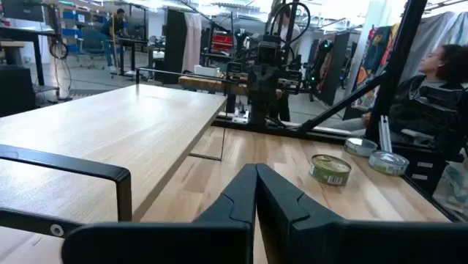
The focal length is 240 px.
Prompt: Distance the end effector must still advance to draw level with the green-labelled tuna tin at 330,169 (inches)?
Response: about 13.5 inches

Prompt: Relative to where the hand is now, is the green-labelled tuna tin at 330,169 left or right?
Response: right

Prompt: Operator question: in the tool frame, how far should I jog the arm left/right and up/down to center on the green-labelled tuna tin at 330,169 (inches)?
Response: right by 7.4 inches, down by 7.2 inches

